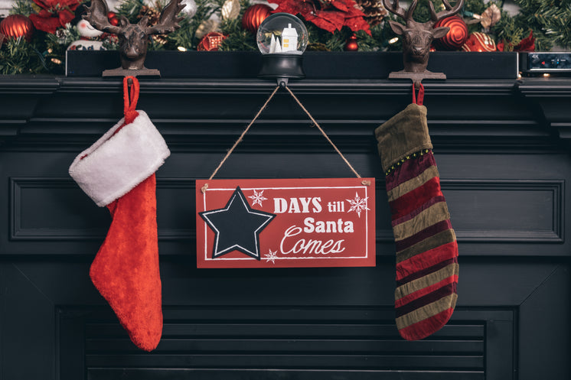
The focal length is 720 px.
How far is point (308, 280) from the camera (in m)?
1.34
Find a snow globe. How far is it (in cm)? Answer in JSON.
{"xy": [282, 47], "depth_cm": 125.6}
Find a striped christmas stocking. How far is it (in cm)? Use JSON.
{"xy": [419, 225], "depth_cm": 123.1}
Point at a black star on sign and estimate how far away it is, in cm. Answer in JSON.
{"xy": [236, 226], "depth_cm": 123.5}
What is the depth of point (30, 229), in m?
1.33
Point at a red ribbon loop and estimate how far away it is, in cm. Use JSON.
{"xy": [130, 98], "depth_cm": 125.4}
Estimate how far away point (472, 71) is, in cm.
128.5
